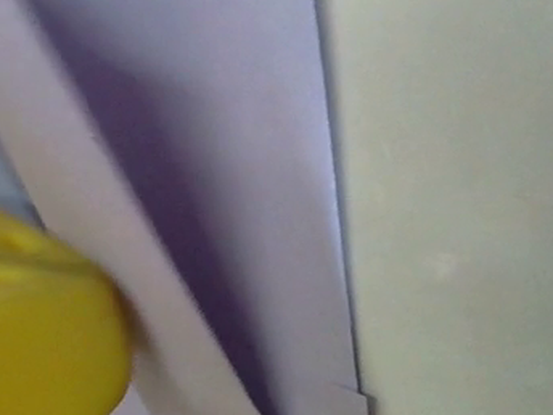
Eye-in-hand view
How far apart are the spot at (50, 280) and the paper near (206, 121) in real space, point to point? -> 24 mm
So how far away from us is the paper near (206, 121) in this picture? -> 69 mm
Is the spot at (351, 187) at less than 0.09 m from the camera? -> yes
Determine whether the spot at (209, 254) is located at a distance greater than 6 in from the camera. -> no
